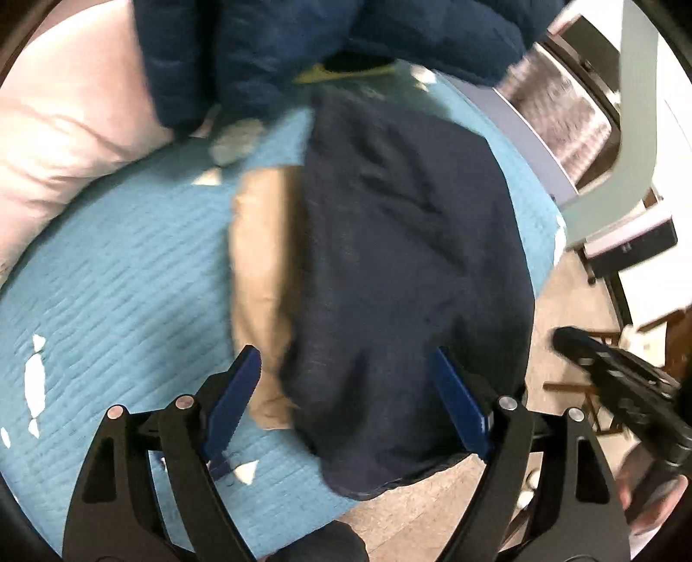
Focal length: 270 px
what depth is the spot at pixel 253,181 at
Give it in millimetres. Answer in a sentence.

The depth of the spot at pixel 253,181 is 207 mm.

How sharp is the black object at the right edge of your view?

Blurry and out of focus

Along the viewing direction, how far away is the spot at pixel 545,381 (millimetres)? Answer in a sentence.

Measured from the camera, the spot at pixel 545,381 is 1038 mm away.

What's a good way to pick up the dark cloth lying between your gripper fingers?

Pinch a fold and lift gently

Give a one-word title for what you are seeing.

Laundry

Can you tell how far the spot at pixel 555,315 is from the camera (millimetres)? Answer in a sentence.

Relative to the camera, the spot at pixel 555,315 sits at a depth of 1191 mm.

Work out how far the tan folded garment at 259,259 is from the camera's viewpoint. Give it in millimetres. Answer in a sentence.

Looking through the camera, the tan folded garment at 259,259 is about 186 mm away.

